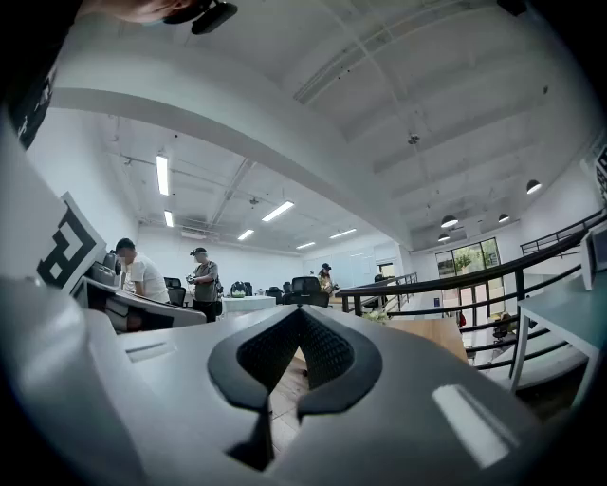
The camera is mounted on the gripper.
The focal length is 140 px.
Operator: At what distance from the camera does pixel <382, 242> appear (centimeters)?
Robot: 554
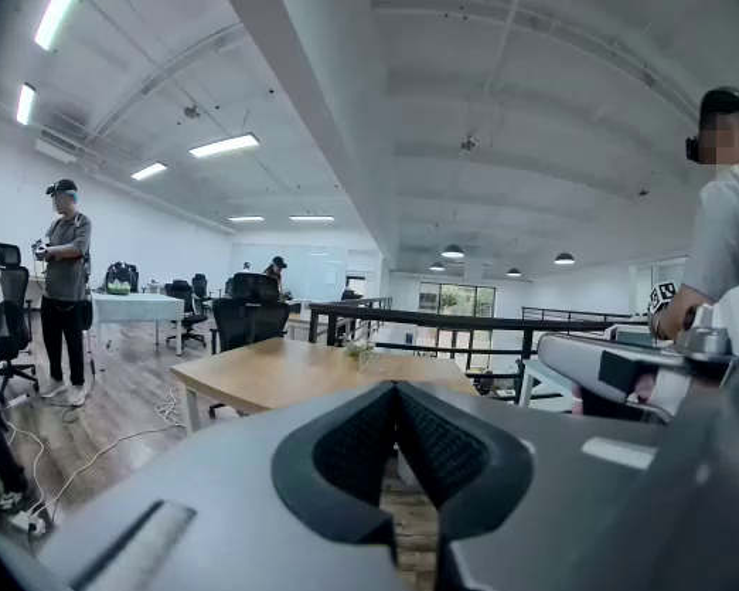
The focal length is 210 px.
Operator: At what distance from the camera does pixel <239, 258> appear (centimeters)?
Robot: 610
